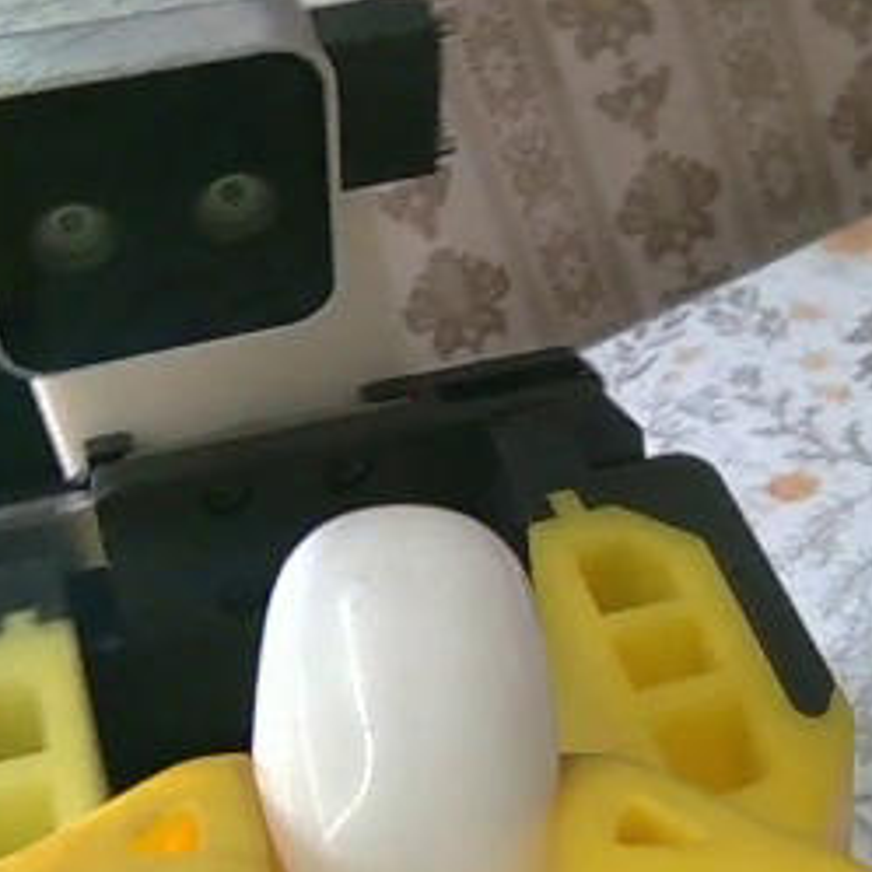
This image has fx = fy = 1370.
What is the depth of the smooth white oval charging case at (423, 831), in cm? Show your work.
True size ≈ 1.7 cm
Opposite edges: (267, 831), (551, 831)
Size in pixels = 551 − 267 = 284 px
Distance from the camera = focal length × true size ÷ size in pixels = 1370 × 1.7 ÷ 284 = 8.2 cm
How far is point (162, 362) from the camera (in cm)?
18.5
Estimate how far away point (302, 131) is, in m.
0.15
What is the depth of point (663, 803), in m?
0.08
